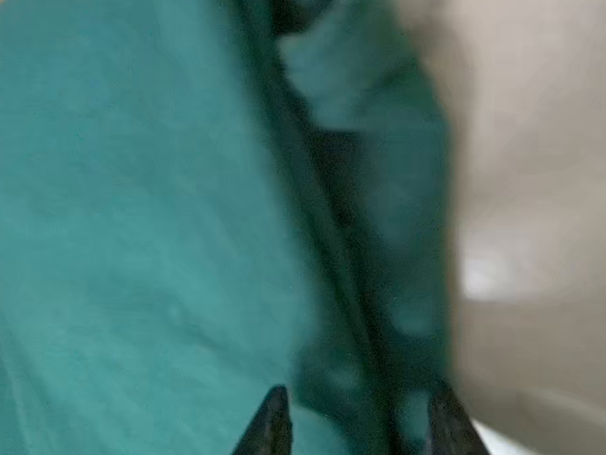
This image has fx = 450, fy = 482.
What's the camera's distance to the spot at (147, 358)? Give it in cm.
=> 13.7 cm
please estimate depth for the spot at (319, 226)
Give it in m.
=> 0.096 m
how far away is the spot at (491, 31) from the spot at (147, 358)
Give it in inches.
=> 4.7 in
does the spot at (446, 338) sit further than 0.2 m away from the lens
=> no
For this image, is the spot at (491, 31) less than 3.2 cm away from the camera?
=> no
